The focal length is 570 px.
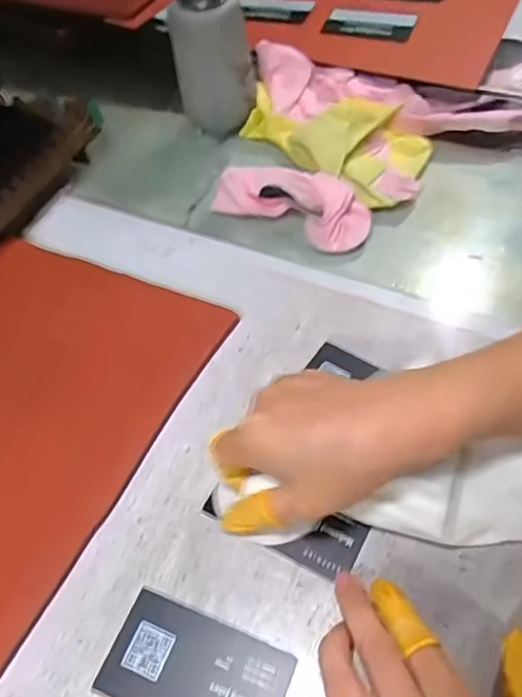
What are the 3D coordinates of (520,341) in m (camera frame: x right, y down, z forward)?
(0.130, -0.003, 0.284)

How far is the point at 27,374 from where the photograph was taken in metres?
0.40

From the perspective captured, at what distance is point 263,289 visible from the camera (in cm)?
41.5

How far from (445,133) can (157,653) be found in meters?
0.45

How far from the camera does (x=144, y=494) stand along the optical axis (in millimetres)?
332

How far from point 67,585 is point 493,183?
0.42 meters

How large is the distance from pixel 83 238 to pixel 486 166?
341 mm

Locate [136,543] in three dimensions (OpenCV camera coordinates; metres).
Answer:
(-0.068, 0.107, 0.315)

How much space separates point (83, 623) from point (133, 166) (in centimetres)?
38.0

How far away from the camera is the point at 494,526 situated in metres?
0.29

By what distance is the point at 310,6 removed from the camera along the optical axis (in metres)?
0.62

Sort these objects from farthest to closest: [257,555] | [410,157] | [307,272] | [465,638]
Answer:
[410,157], [307,272], [257,555], [465,638]

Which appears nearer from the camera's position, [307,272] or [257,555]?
[257,555]

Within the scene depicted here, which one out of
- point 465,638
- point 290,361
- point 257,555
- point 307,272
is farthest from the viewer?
point 307,272

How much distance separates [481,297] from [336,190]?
134 mm

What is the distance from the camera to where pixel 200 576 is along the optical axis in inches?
11.82

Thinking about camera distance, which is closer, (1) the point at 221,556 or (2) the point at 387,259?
(1) the point at 221,556

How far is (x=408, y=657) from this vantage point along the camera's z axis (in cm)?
24.2

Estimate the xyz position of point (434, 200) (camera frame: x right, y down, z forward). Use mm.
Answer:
(139, -118, 457)

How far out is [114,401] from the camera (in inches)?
16.04

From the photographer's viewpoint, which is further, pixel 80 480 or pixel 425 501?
pixel 80 480

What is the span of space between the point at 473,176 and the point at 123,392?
1.088ft

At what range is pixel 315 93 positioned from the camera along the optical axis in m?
0.55
